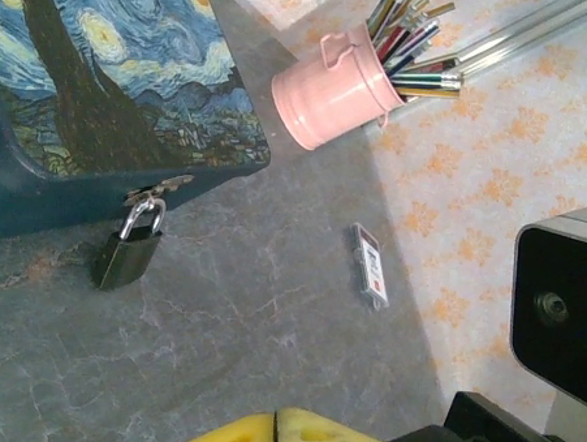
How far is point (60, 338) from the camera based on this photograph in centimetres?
22.4

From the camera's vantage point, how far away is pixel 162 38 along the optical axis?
24.6 centimetres

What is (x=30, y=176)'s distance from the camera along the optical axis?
156 millimetres

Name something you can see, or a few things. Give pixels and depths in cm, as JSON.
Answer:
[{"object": "starry-night box", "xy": [63, 64], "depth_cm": 18.2}]

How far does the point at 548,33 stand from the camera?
29.16 inches

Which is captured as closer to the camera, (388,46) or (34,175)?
(34,175)

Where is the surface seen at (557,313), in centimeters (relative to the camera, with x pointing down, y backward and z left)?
(2.3, -12.7, -6.5)

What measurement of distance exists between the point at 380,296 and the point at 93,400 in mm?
392

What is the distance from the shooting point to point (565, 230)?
0.122 metres

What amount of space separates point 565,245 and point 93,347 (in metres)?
0.203

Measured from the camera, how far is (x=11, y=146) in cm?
15.2

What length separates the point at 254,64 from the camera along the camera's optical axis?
1.761 ft

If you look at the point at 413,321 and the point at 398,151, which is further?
the point at 398,151

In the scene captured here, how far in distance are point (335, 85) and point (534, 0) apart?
1.296 feet

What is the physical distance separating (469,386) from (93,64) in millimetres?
661

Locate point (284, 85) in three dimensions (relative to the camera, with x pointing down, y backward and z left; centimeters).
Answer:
(-14.1, -54.3, 1.0)

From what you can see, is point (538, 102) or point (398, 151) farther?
point (398, 151)

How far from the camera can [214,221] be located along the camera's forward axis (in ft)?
1.192
